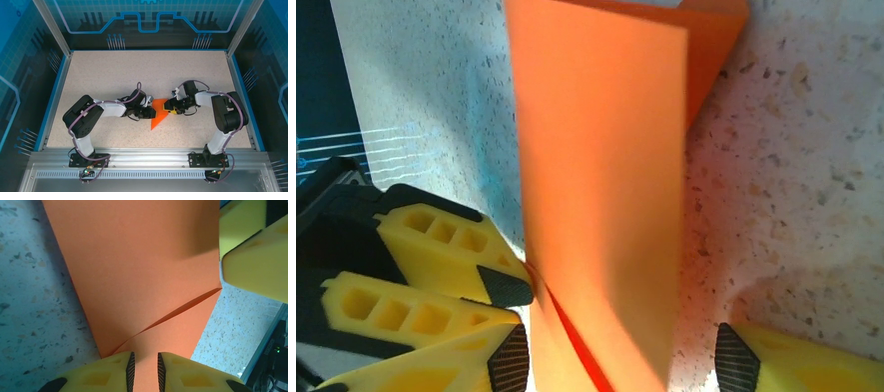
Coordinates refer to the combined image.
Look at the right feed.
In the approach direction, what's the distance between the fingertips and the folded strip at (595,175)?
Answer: Close to 1.1 in.
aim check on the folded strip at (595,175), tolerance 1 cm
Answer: No.
